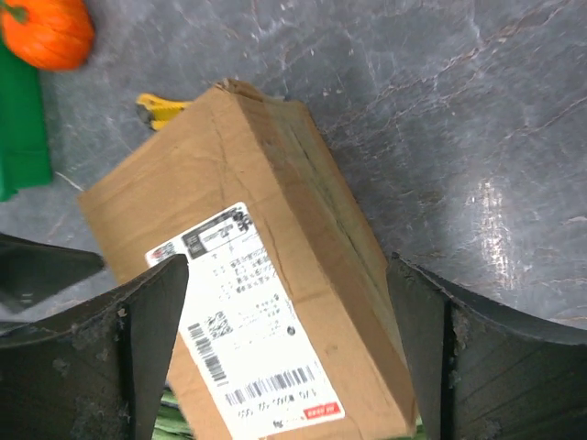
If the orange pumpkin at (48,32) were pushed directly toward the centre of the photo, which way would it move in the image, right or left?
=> right
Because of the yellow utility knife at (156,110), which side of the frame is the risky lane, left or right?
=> left
